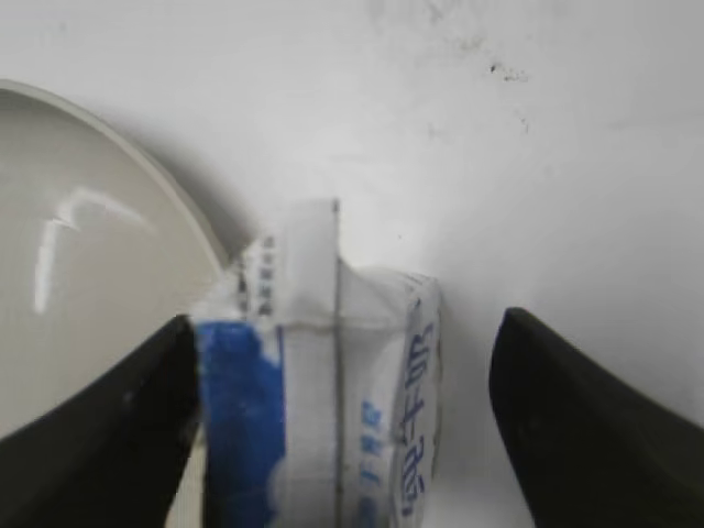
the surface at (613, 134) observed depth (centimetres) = 17.3
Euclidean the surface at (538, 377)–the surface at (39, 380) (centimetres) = 20.0
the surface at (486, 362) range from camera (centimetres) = 18.3
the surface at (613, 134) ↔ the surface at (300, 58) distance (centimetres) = 10.7
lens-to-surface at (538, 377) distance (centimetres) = 9.5
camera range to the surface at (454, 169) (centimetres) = 18.3
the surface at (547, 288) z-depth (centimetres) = 17.9
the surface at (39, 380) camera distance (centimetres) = 21.5
